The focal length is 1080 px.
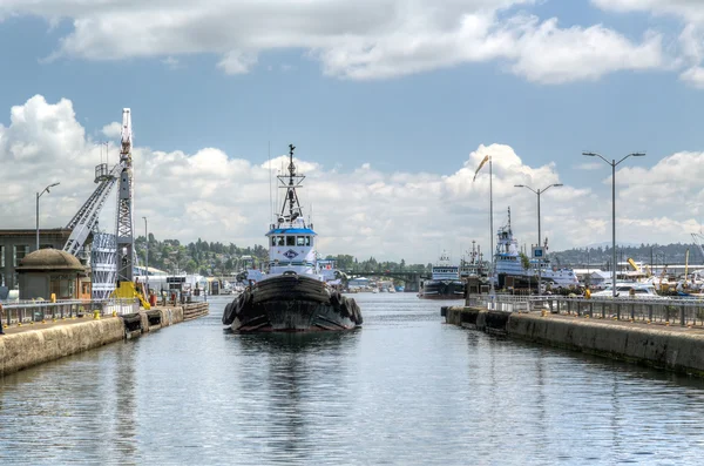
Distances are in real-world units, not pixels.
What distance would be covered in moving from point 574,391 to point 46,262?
146 ft

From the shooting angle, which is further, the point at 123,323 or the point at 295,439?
the point at 123,323

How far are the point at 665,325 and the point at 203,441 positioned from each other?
26693 mm

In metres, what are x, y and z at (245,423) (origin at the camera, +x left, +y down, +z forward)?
(2.70, 4.84, 27.44)

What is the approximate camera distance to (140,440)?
24.7 metres

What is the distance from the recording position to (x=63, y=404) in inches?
1209

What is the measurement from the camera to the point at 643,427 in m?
25.9

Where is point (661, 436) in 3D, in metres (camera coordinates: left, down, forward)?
(-7.07, 4.64, 24.64)

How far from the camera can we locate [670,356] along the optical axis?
3816cm

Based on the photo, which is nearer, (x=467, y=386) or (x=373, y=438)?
(x=373, y=438)

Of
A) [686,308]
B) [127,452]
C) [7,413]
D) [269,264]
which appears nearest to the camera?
[127,452]

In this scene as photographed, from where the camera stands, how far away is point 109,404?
31188 millimetres

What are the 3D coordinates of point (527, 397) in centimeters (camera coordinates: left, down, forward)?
(-533, 499, 3272)

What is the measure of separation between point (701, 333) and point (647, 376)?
93.8 inches

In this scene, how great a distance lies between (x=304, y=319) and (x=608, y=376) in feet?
113

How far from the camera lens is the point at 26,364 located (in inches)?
1569

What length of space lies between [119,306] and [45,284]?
4.95 m

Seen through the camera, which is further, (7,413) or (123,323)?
(123,323)

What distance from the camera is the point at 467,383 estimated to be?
3741cm

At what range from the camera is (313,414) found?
95.2 feet

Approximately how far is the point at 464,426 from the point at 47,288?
49.1 metres

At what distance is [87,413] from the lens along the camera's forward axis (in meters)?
29.0

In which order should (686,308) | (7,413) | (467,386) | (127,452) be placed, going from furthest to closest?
1. (686,308)
2. (467,386)
3. (7,413)
4. (127,452)
